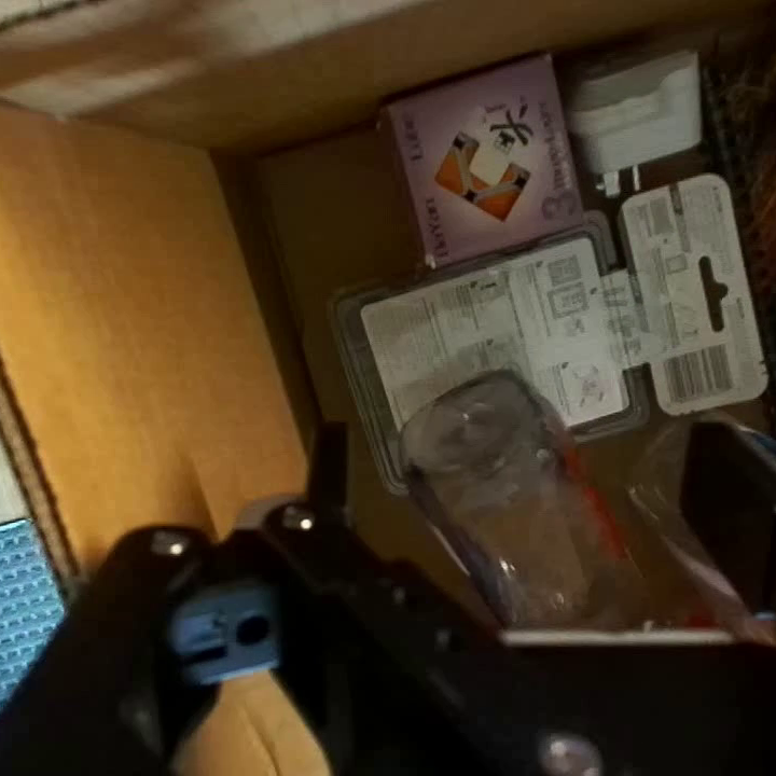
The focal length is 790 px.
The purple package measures 0.06 metres across.
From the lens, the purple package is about 0.27 metres away.
